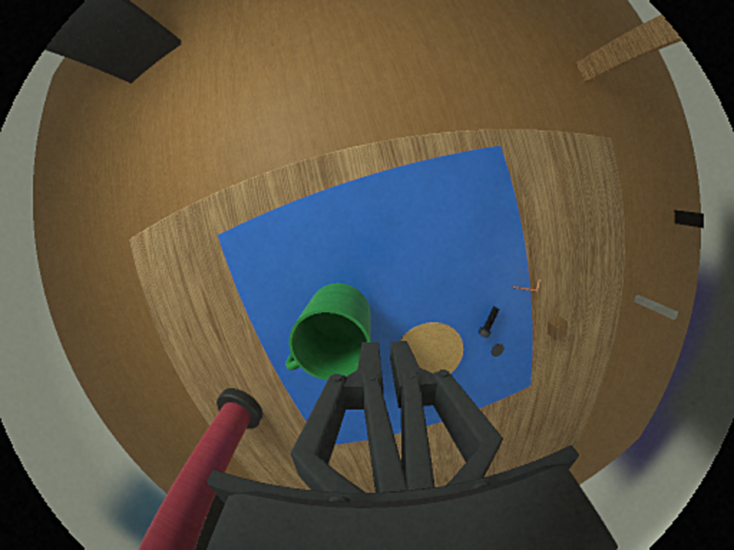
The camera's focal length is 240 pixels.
Camera distance of the cube at (556, 327)? No need to be exact.
It's roughly 305 millimetres from the lens.
If you stretched a string from the cube at (556, 327) straight to the coin at (498, 350), how long would it be? No need to be exact.
Somewhere around 109 millimetres.
Give me the depth of the coin at (498, 350). No need to be exact.
Around 337 millimetres.
Camera distance of the bolt at (489, 320)? No need to be exact.
Around 313 millimetres.
Tell me how far it is between the coaster at (435, 347) and the bolt at (489, 320). No need to be exact.
Estimated: 88 millimetres.
Along the camera's depth axis, how much farther is the coaster at (435, 347) than the spot at pixel (357, 179)? No need to be exact.
Approximately 46 millimetres.
Please compare the spot at pixel (542, 418) and the spot at pixel (250, 206) and say which is nearer to the camera.
The spot at pixel (250, 206) is closer to the camera.
